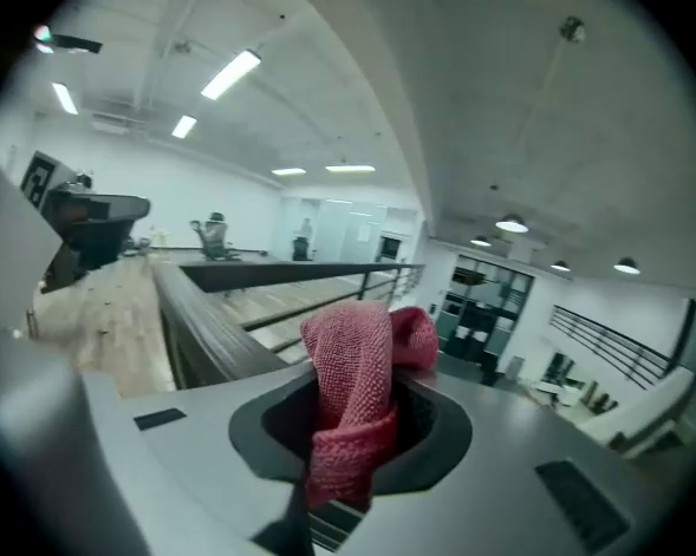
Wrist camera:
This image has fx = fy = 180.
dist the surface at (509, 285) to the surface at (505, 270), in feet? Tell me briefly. The distance is about 2.1 ft.
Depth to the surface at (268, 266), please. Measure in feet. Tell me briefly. Roughly 1.9 ft from the viewpoint.
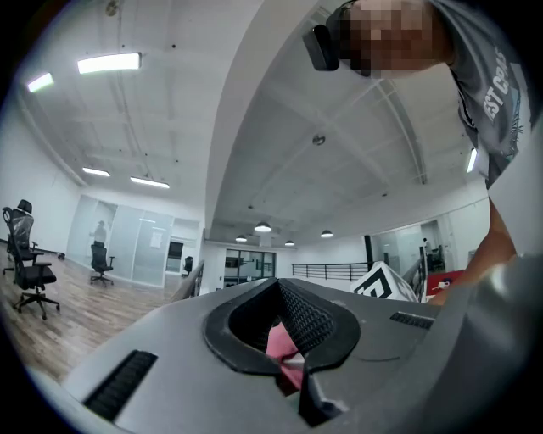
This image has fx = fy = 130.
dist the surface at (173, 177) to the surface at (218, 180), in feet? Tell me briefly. The distance is about 12.1 ft.
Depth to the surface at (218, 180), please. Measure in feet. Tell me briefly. Roughly 5.6 ft from the viewpoint.
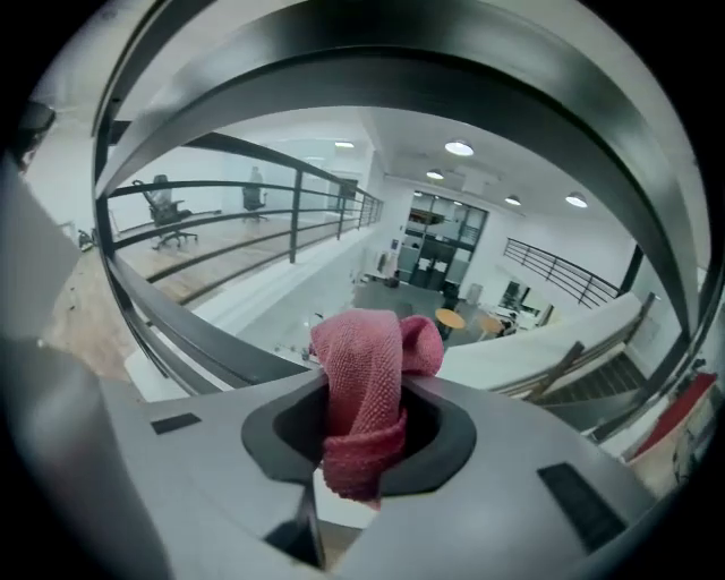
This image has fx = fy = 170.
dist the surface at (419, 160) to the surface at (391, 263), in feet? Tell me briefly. The distance is about 15.2 ft.
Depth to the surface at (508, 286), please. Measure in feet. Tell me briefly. Roughly 23.6 ft from the viewpoint.
